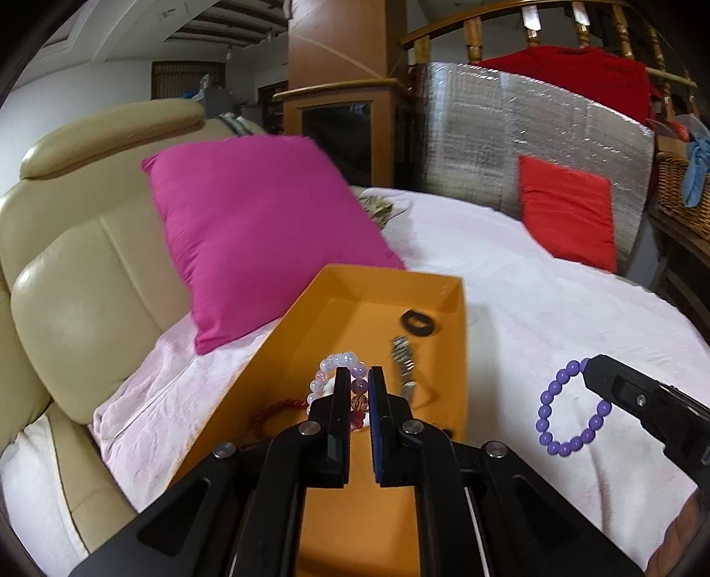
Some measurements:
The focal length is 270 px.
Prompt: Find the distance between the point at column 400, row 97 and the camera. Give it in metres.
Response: Somewhere near 0.73 m.

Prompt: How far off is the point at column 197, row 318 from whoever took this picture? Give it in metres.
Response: It's 0.33 m away.

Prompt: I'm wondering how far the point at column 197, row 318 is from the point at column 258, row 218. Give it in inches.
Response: Roughly 6 in in a straight line.

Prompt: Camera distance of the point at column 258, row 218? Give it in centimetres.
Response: Depth: 35 cm.

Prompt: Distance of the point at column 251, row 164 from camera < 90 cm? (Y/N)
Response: Y

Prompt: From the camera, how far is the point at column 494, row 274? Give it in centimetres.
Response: 51 cm or so.

